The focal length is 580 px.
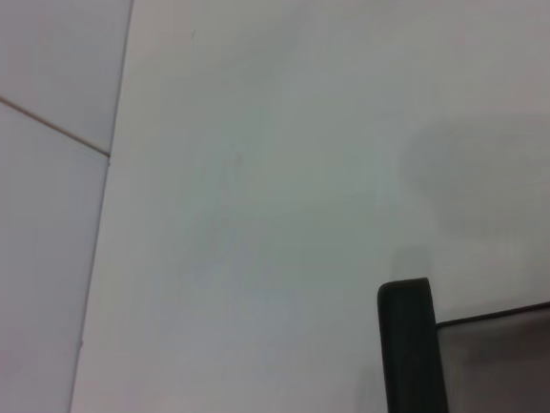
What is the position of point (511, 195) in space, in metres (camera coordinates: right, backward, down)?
(0.100, -0.248, -0.005)

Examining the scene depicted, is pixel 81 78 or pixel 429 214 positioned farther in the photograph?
pixel 81 78

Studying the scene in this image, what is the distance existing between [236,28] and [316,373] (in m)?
0.25

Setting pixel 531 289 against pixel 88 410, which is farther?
pixel 88 410

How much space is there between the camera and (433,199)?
270 millimetres

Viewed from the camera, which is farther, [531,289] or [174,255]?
[174,255]

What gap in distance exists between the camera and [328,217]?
0.991 feet

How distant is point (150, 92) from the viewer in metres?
0.45

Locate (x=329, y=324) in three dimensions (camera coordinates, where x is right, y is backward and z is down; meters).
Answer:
(0.026, -0.279, 0.057)

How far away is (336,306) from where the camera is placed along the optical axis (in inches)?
11.04

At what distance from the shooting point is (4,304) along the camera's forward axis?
0.34 meters

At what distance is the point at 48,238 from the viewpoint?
14.89 inches

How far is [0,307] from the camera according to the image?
34.0cm

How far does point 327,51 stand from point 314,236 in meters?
0.12

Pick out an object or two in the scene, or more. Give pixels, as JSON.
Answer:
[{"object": "case", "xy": [410, 364]}]

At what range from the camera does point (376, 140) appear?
301 millimetres

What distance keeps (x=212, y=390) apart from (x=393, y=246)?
124 millimetres

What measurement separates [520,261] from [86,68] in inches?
13.19
